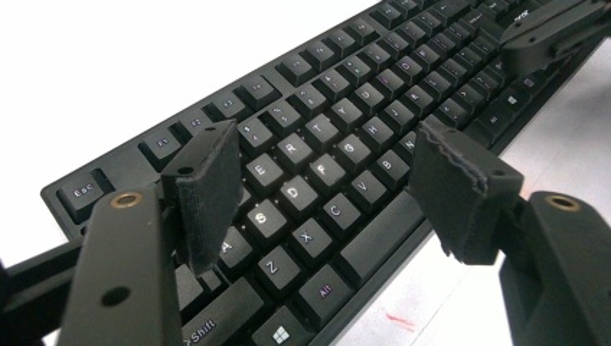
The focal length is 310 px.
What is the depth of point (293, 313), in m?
0.122
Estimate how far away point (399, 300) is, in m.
0.144
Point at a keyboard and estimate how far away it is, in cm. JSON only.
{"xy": [401, 68], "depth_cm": 19.3}
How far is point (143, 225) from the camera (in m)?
0.067
